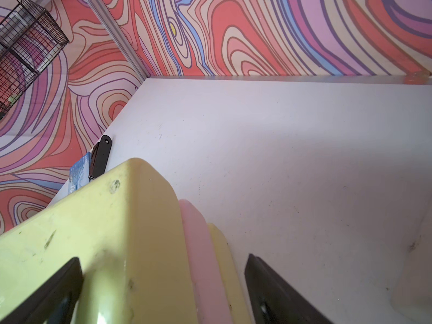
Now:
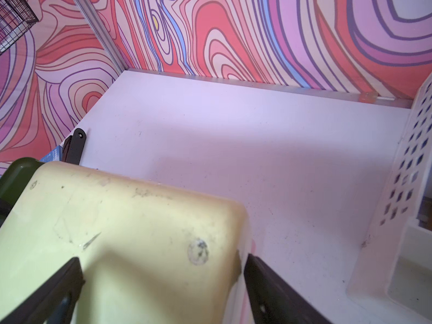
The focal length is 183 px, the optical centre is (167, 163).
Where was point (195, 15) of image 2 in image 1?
[211, 16]
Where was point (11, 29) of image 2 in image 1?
[48, 52]
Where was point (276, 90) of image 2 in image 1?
[303, 81]
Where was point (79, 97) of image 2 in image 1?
[106, 107]
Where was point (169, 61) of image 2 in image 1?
[188, 65]
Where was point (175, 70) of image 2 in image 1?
[194, 72]
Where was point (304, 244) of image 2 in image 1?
[336, 246]
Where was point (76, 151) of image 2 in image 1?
[103, 156]
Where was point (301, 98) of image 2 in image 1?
[331, 88]
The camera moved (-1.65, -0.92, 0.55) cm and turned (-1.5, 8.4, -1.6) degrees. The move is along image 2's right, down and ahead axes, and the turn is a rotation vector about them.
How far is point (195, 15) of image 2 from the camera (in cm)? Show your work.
Same point in image 1: (211, 16)
Lens distortion: small, but non-square pixels can throw off triangulation
Depth by eye: about 41.9 cm
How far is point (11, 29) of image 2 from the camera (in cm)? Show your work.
Same point in image 1: (48, 52)
Lens distortion: small, but non-square pixels can throw off triangulation
Depth by eye: about 51.1 cm
